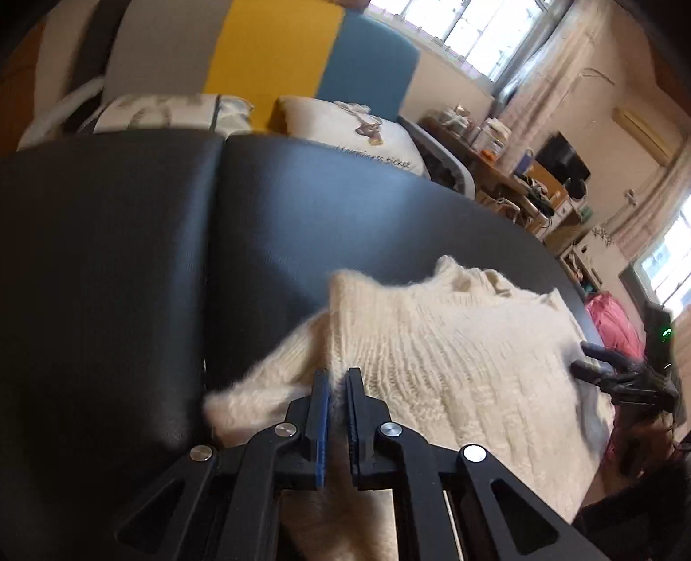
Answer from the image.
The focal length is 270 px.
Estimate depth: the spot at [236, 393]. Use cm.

10.8 centimetres

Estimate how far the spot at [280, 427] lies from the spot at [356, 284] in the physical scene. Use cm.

10.6 centimetres

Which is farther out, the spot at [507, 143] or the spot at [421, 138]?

the spot at [507, 143]

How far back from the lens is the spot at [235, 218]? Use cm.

20.9 centimetres

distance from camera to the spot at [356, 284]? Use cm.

16.6 centimetres

